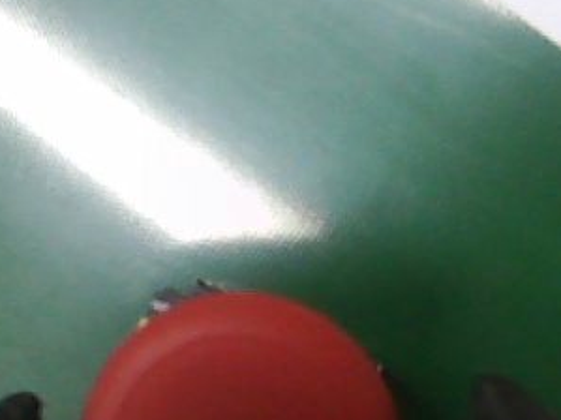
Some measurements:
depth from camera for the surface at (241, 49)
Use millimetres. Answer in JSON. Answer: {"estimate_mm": 183}
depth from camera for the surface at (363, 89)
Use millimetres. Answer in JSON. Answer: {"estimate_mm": 182}
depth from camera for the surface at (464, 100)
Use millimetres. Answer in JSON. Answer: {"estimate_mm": 181}
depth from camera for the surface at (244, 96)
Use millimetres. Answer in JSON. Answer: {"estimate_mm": 182}
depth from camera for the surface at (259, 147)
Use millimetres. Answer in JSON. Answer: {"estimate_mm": 181}
